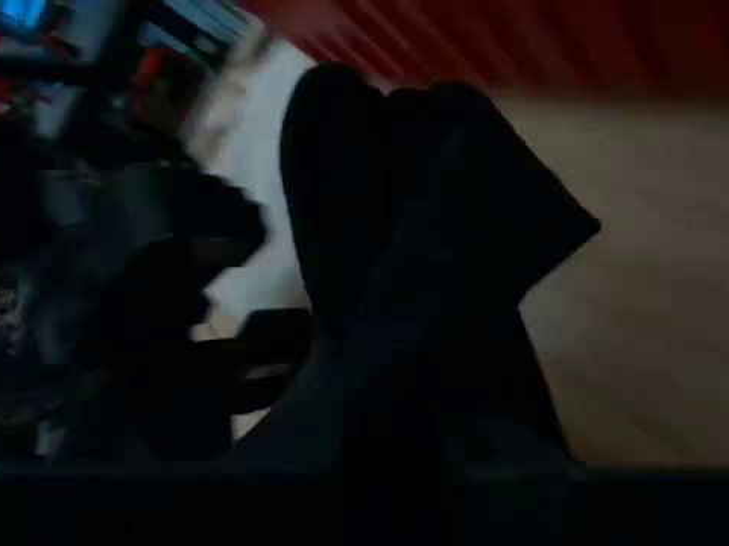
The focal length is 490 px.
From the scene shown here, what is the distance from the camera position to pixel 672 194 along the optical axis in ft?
0.792

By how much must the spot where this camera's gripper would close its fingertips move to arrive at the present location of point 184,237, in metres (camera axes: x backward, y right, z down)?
(-0.064, -0.066, -0.032)

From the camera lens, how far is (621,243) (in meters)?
0.250

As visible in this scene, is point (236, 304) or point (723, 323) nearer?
point (723, 323)

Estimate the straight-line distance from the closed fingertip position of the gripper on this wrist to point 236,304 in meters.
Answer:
0.334

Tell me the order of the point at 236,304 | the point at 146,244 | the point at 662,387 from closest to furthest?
1. the point at 146,244
2. the point at 662,387
3. the point at 236,304

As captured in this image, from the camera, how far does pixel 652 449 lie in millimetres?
216

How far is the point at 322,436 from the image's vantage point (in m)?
0.066

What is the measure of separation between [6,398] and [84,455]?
0.123 ft

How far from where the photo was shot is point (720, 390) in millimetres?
208

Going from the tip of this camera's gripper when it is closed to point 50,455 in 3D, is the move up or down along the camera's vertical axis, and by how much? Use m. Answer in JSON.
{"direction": "down", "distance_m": 0.042}

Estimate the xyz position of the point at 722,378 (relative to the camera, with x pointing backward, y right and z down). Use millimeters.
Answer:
(-209, 141, 42)

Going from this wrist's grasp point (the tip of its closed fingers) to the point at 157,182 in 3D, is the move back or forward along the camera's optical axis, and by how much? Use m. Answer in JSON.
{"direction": "forward", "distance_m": 0.063}

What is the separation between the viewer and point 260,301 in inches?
16.25

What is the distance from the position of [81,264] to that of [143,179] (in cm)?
4.2

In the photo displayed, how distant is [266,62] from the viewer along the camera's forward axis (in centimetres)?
47.5

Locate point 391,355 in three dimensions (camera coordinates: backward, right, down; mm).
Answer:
(-84, 4, 14)

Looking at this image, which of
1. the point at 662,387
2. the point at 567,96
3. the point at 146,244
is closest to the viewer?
the point at 146,244

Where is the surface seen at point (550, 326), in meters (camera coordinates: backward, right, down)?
(-0.261, 0.093, 0.027)

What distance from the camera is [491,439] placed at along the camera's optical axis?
6.6cm

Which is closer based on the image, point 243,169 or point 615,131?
point 615,131

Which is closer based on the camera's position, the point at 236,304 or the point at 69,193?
the point at 69,193

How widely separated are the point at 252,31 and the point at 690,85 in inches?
16.57

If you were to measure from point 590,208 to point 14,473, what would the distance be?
275mm

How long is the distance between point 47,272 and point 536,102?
27.6 cm

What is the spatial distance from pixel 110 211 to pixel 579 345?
21.7 centimetres

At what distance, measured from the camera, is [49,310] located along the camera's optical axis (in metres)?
0.174
